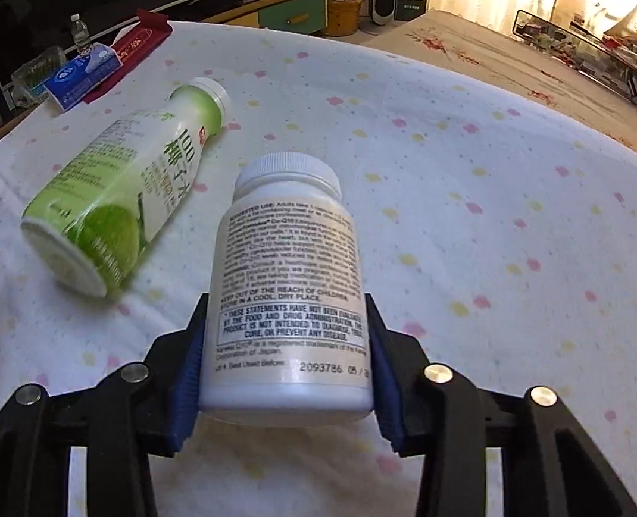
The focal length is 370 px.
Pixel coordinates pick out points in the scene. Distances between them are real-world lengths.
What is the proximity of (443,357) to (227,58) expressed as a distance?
28.8 centimetres

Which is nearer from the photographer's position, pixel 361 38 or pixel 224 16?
pixel 224 16

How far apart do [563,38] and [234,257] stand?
8.178ft

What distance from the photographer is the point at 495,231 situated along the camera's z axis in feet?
0.626

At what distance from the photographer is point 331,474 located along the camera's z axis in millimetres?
127

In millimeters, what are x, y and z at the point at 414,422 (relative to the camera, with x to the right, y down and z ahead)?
(21, 35, 70)

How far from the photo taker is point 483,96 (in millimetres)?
231

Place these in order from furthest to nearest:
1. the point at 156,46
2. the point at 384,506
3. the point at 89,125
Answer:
the point at 156,46, the point at 89,125, the point at 384,506

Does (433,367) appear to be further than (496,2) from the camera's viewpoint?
No

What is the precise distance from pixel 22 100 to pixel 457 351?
1.486 m

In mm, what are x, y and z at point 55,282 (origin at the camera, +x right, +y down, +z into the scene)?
(-147, 18, 169)

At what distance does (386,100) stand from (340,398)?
22.0cm

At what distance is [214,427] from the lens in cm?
13.6

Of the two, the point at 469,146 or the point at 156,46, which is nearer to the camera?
the point at 469,146

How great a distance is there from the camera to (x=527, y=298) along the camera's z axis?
0.552ft

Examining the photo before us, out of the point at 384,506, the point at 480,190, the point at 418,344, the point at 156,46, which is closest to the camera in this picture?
the point at 418,344

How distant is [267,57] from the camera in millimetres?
272

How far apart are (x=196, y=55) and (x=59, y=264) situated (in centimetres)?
24.2

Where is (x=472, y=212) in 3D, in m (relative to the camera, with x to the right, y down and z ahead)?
(0.090, -0.025, 0.198)

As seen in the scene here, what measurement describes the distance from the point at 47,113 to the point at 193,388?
13.71 inches

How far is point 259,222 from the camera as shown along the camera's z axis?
10.4 cm

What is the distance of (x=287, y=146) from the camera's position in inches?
8.81

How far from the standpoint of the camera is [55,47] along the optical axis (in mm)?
976
